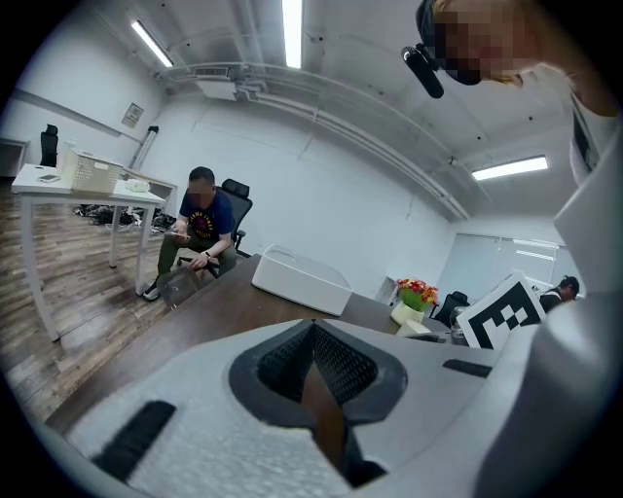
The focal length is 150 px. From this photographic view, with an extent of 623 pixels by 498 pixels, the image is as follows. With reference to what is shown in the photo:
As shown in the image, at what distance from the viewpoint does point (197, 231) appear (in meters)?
1.024

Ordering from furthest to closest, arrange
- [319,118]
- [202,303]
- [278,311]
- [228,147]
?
[228,147], [319,118], [278,311], [202,303]

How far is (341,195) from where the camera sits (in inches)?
101.54

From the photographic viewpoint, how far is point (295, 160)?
7.999 feet

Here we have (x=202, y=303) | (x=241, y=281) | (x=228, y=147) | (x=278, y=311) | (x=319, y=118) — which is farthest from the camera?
(x=228, y=147)

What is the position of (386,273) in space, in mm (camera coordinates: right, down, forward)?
(1576, 530, 2819)

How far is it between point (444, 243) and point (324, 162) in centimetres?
324.9

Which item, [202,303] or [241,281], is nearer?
[202,303]

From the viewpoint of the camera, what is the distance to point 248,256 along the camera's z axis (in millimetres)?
2575

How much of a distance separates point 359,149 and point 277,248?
304.3cm

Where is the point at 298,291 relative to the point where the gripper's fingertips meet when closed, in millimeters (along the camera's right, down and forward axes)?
(-38, 50, 233)

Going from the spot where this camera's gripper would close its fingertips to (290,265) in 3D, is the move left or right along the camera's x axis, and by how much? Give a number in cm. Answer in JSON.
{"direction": "left", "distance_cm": 5.8}

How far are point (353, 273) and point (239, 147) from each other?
10.814 feet

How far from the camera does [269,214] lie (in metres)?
2.523

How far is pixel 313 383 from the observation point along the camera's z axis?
15.4 centimetres

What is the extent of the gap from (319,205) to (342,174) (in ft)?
2.434

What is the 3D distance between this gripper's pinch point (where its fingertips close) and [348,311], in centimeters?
35.5

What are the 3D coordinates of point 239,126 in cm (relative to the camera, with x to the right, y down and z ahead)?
(-139.5, -240.1, 223.8)

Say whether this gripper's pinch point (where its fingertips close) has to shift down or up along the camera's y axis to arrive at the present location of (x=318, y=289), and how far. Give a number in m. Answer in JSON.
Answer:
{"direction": "down", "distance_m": 0.046}

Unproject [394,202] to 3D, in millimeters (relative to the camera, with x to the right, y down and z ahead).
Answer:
(1695, -922, 2665)

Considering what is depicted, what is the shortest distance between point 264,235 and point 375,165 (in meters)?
2.550

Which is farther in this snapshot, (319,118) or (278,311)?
(319,118)

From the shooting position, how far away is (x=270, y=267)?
1.082 ft

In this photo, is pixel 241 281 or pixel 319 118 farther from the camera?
pixel 319 118

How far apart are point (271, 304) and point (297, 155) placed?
281.7 cm

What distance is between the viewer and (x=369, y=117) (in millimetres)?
2178

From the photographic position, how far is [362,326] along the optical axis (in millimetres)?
362
